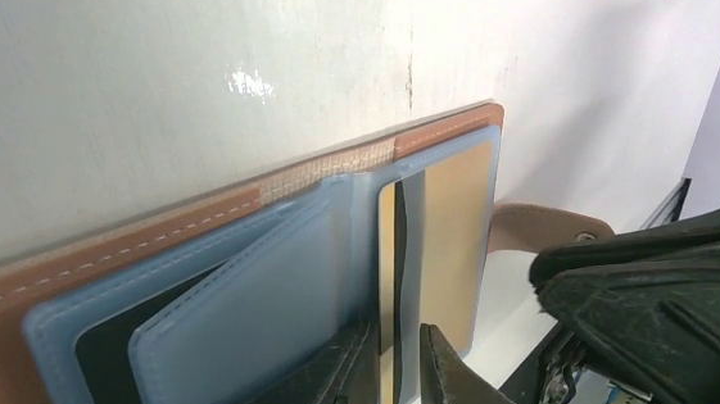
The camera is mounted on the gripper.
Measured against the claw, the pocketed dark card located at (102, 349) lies left.
